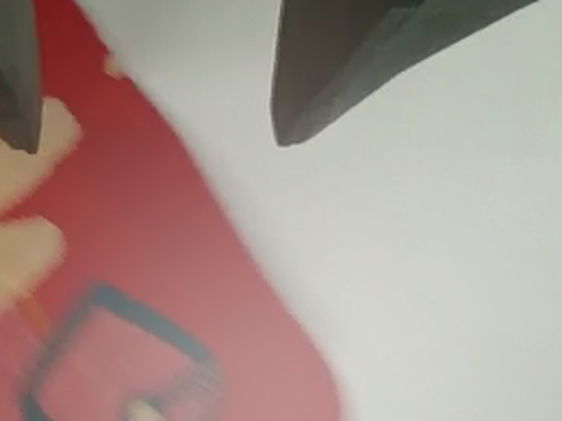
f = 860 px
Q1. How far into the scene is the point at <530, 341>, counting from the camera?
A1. I'd estimate 30.5 cm.

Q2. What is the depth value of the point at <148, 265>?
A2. The point at <148, 265> sits about 22.2 cm away.

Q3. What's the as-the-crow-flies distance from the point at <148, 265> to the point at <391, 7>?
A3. About 14.3 cm apart.

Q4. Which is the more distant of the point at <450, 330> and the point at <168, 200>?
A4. The more distant is the point at <450, 330>.

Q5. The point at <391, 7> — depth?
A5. 9.1 cm, roughly.

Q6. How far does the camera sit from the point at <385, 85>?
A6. 28.6 cm, roughly.

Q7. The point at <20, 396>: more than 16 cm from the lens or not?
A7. yep

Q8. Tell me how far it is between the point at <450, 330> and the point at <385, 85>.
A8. About 8.4 cm, straight-line.

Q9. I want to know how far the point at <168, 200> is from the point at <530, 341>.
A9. 14.2 cm or so.

